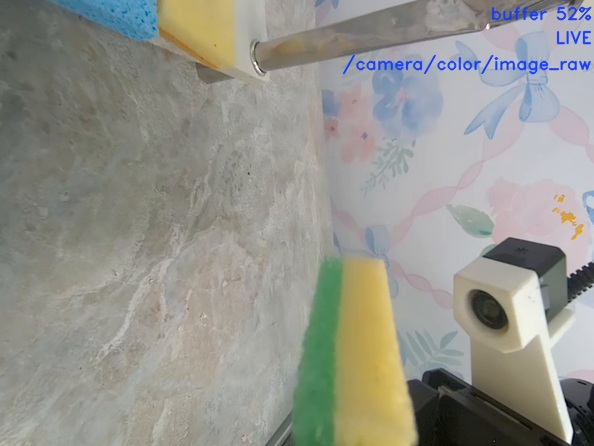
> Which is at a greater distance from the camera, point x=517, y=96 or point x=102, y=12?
point x=517, y=96
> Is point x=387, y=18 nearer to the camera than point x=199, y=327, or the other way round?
point x=387, y=18
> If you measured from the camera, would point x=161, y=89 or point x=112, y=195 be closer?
point x=112, y=195
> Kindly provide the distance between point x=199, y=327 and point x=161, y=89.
around 8.3 in
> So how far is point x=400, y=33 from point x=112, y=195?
around 10.4 in
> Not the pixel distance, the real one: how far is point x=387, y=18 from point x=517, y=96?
around 17.0 in
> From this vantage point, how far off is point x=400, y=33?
around 12.4 in
